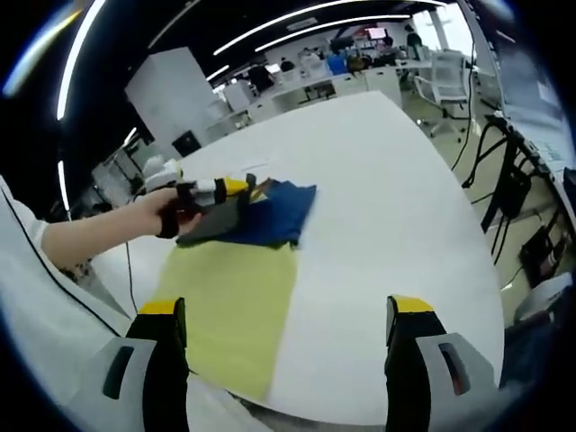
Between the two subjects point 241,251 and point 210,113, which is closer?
point 241,251

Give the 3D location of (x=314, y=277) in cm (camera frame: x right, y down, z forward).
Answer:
(4.1, 8.5, 25.4)

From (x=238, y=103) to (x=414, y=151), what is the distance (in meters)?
2.56

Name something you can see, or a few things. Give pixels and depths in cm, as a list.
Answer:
- dark blue garment [270,216]: 38.0 cm
- yellow-green template [236,306]: 26.8 cm

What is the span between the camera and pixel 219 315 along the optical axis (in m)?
0.27

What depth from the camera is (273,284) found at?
0.27 m

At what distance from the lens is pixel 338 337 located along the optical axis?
0.18 metres

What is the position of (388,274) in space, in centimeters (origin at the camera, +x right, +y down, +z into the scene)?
(13.0, 7.3, 20.9)

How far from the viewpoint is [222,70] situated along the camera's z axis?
13.323ft

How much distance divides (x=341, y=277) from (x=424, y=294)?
11.4cm

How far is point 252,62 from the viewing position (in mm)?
4196

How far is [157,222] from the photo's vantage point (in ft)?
0.82

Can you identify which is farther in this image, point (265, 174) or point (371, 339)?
point (265, 174)

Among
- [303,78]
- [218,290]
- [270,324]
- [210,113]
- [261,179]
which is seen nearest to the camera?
[270,324]

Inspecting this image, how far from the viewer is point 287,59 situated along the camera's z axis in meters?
4.32

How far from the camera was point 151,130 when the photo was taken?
2.68 meters

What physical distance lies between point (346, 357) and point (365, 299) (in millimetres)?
75

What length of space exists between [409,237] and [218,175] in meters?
0.66
